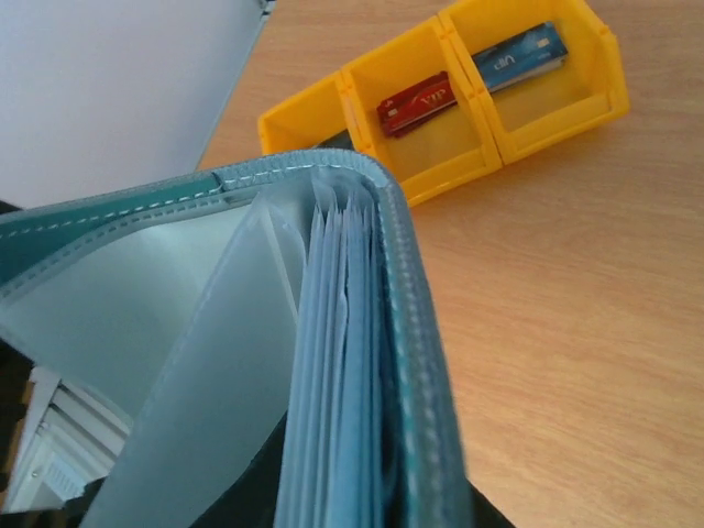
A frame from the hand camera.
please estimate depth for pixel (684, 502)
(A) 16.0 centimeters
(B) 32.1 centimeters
B
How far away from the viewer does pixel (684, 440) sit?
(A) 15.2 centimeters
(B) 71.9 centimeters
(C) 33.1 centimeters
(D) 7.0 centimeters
C
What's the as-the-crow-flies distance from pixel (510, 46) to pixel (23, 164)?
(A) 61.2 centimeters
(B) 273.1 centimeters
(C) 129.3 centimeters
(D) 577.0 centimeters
A
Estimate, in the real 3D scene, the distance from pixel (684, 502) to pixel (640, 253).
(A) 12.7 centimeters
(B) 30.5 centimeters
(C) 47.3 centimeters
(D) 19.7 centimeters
D
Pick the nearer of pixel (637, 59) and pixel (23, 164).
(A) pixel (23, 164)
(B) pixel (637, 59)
B
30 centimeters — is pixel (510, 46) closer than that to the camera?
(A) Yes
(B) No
B
